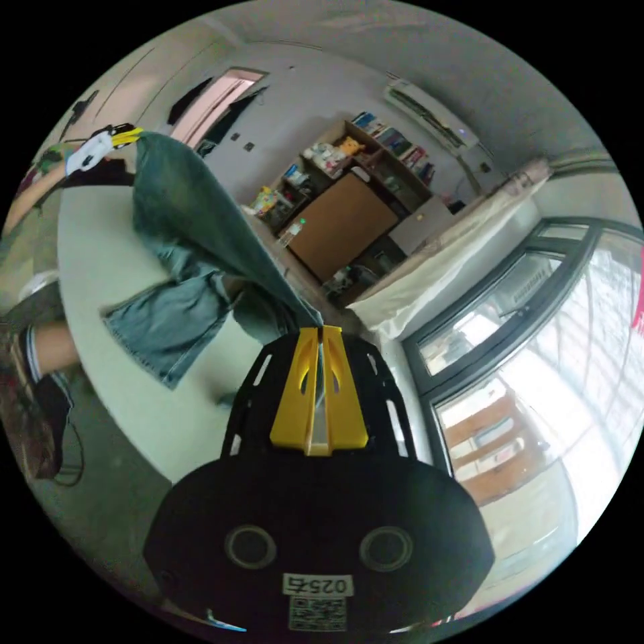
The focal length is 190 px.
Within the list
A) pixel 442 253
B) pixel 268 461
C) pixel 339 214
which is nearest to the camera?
pixel 268 461

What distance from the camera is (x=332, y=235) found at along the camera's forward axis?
1.231 meters

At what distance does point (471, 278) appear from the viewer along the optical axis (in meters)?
1.093

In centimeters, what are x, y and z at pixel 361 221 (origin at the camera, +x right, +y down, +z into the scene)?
(26.2, -75.0, 118.5)

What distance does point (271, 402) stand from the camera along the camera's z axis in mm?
70

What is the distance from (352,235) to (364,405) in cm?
134.6

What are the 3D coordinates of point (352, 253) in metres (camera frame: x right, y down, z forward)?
(0.201, -0.521, 1.255)

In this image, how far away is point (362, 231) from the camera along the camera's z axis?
120.3cm

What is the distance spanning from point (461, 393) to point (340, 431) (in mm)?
970

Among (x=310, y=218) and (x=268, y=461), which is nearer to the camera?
(x=268, y=461)

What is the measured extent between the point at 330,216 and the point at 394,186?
0.578 meters

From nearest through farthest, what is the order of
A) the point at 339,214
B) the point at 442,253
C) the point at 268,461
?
the point at 268,461 < the point at 442,253 < the point at 339,214

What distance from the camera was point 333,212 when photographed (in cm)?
118.7

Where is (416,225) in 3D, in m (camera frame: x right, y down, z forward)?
(0.658, -0.724, 1.125)

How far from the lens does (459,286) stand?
114.3cm

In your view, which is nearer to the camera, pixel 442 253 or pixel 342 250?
pixel 442 253

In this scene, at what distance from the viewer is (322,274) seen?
1.318 m

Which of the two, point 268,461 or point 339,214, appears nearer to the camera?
point 268,461

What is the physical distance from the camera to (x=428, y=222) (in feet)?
3.586

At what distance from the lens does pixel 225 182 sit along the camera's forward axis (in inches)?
59.75

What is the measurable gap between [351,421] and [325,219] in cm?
139.2

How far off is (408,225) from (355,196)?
0.423m

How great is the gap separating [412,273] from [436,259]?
0.154 meters
